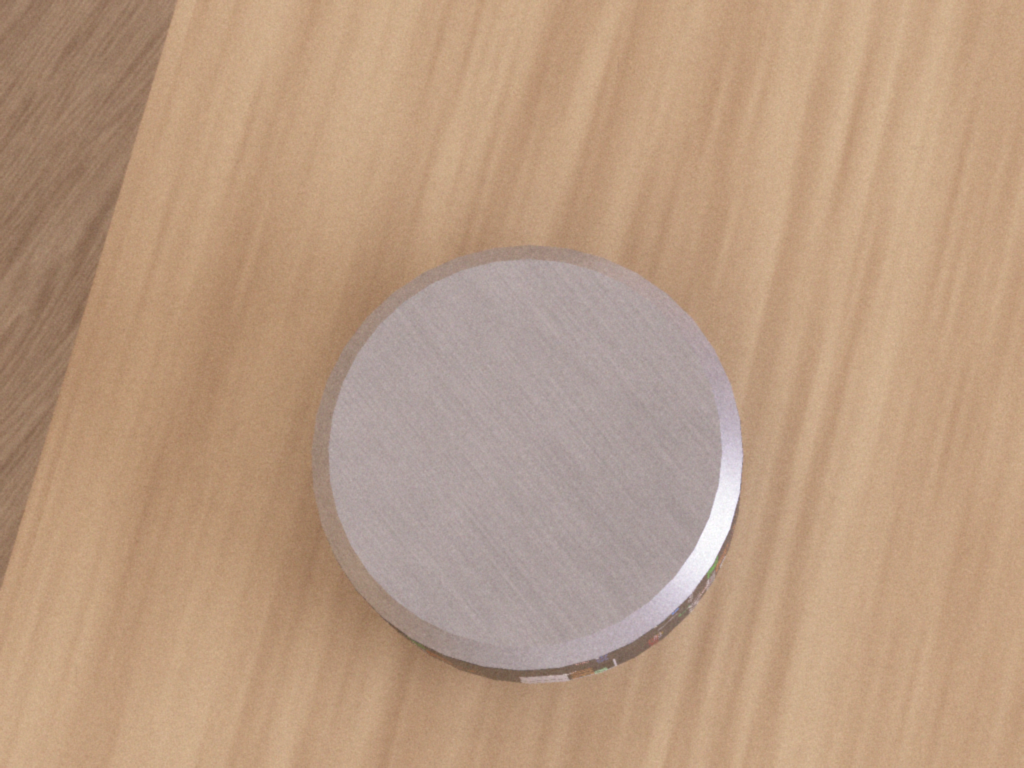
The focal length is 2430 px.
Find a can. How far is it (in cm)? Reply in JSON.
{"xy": [529, 463], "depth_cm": 47.3}
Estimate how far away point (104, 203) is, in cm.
209.5
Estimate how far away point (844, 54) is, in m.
0.523
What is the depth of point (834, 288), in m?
0.511
